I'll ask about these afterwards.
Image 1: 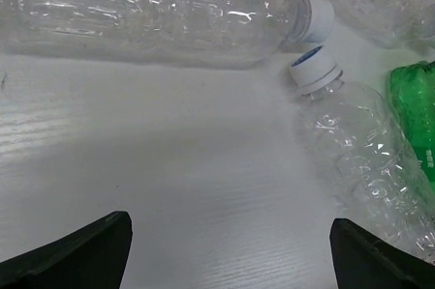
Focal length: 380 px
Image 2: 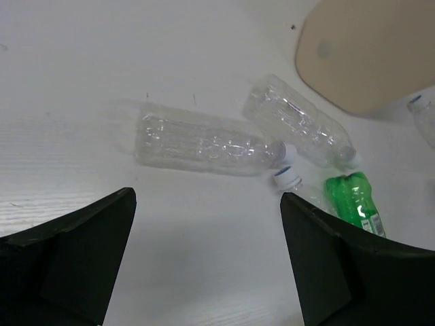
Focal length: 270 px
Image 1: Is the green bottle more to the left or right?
Right
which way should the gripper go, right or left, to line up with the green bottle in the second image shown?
Right
